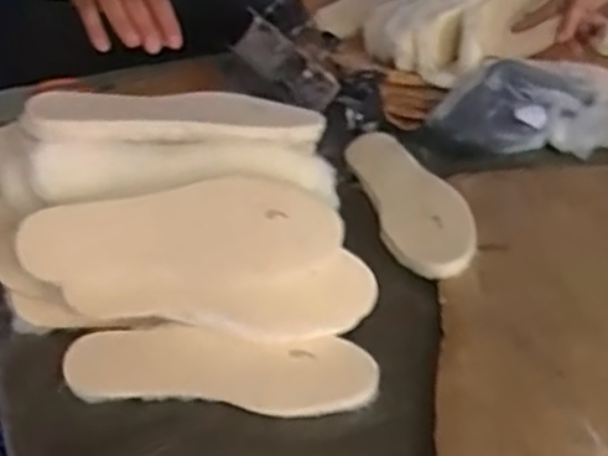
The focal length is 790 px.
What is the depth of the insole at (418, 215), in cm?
93.1
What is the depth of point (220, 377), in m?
0.73
